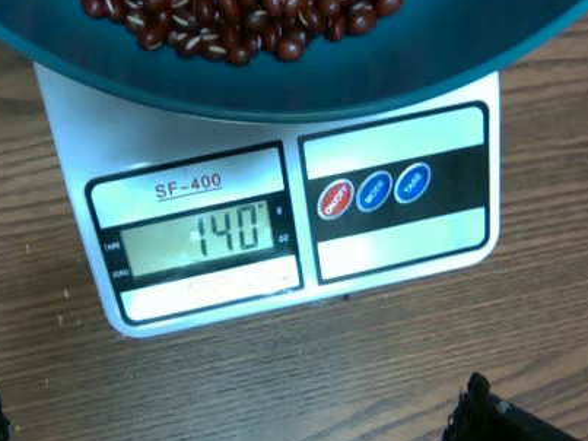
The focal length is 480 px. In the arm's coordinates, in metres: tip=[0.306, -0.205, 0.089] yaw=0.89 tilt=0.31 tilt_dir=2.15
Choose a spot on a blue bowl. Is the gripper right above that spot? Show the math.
Blue bowl: pixel (467, 25)
Going straight down, the gripper lands at: (215, 298)
Gap right in the picture ≈ 0.053 m
Gap up in the picture ≈ 0.080 m
Picture right, in the arm's axes = (cos(yaw), sin(yaw)) = (cos(0.89), sin(0.89)) = (0.629, 0.777)
Picture up, in the arm's axes = (-sin(yaw), cos(yaw)) = (-0.777, 0.629)
Move = gap right × picture right + gap up × picture up = 0.053 × (0.629, 0.777) + 0.080 × (-0.777, 0.629) = (-0.029, 0.092) m
Goal = tip + move = (0.306, -0.205) + (-0.029, 0.092) = (0.277, -0.113) m
Distance to move = √((-0.029)² + 0.092²) = 0.096 m
Lined up (within 0.02 m)? 0.096 ≥ 0.02, so no
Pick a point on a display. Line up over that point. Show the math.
Display: pixel (222, 234)
Going straight down, the gripper lands at: (215, 298)
Gap right in the picture ≈ 0.002 m
Gap up in the picture ≈ 0.025 m
Picture right, in the arm's axes = (cos(yaw), sin(yaw)) = (cos(0.89), sin(0.89)) = (0.629, 0.777)
Picture up, in the arm's axes = (-sin(yaw), cos(yaw)) = (-0.777, 0.629)
Move = gap right × picture right + gap up × picture up = 0.002 × (0.629, 0.777) + 0.025 × (-0.777, 0.629) = (-0.018, 0.017) m
Goal = tip + move = (0.306, -0.205) + (-0.018, 0.017) = (0.288, -0.188) m
Distance to move = √((-0.018)² + 0.017²) = 0.025 m
Lined up before the move (within 0.02 m)? 0.025 ≥ 0.02, so no
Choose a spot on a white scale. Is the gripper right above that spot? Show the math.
White scale: pixel (247, 219)
Going straight down, the gripper lands at: (215, 298)
Gap right in the picture ≈ 0.012 m
Gap up in the picture ≈ 0.030 m
Picture right, in the arm's axes = (cos(yaw), sin(yaw)) = (cos(0.89), sin(0.89)) = (0.629, 0.777)
Picture up, in the arm's axes = (-sin(yaw), cos(yaw)) = (-0.777, 0.629)
Move = gap right × picture right + gap up × picture up = 0.012 × (0.629, 0.777) + 0.030 × (-0.777, 0.629) = (-0.016, 0.028) m
Goal = tip + move = (0.306, -0.205) + (-0.016, 0.028) = (0.290, -0.177) m
Distance to move = √((-0.016)² + 0.028²) = 0.032 m
Lined up (within 0.02 m)? 0.032 ≥ 0.02, so no
